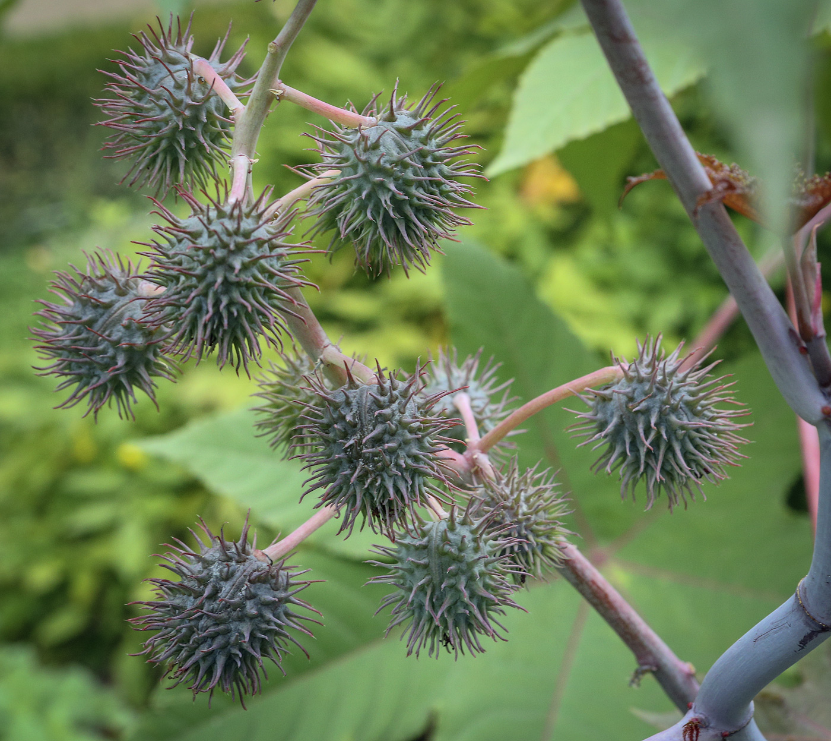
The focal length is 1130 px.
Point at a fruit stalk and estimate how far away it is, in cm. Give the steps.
Position in the image: (322, 107)
Edge pixels: (269, 90), (373, 126)
Span in the image = sqrt((373 - 269)**2 + (126 - 90)**2) = 110 px
Actual span ~ 1.7 cm
Depth = focal length * actual span / span in the image = 1130 * 1.7 / 110 = 17.5 cm
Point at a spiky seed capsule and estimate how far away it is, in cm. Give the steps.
Position in the image: (392, 185)
Edge pixels: (355, 262), (437, 87)
Span in the image = sqrt((437 - 355)**2 + (262 - 87)**2) = 193 px
Actual span ~ 3.0 cm
Depth = focal length * actual span / span in the image = 1130 * 3.0 / 193 = 17.6 cm
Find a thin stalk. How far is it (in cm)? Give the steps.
Position in the image: (631, 628)
Edge pixels: (563, 548), (692, 699)
Span in the image = sqrt((692 - 563)**2 + (699 - 548)**2) = 199 px
Actual span ~ 3.3 cm
Depth = focal length * actual span / span in the image = 1130 * 3.3 / 199 = 18.7 cm
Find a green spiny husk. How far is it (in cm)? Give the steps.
Position in the image: (224, 279)
Edge pixels: (218, 362), (230, 203)
Span in the image = sqrt((230 - 218)**2 + (362 - 203)**2) = 159 px
Actual span ~ 2.4 cm
Depth = focal length * actual span / span in the image = 1130 * 2.4 / 159 = 17.1 cm
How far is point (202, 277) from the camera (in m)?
0.164
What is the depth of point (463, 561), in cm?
17.3
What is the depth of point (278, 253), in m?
0.167
